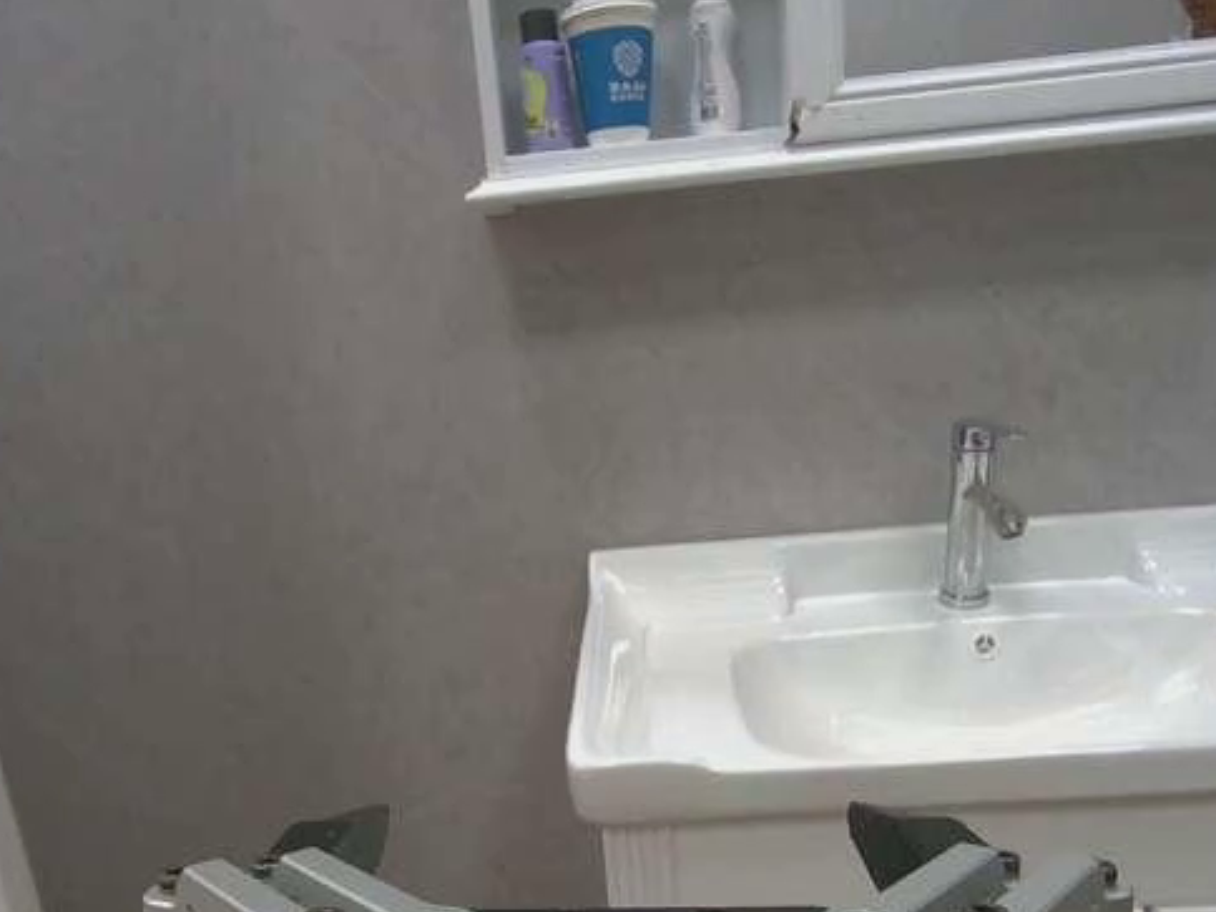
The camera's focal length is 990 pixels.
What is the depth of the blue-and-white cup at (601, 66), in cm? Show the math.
True size ≈ 7.1 cm
Opposite edges: (574, 66), (651, 66)
Size in pixels = 651 - 574 = 77 px
Distance from the camera = focal length × true size / size in pixels = 990 × 7.1 / 77 = 91.3 cm
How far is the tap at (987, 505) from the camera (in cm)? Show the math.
True size ≈ 19.4 cm
Opposite edges: (979, 606), (994, 423)
Size in pixels = √((994 - 979)² + (606 - 423)²) = 184 px
Distance from the camera = focal length × true size / size in pixels = 990 × 19.4 / 184 = 104.4 cm
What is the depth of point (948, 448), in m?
1.071
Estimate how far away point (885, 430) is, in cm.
106.9
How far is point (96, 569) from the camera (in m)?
1.177
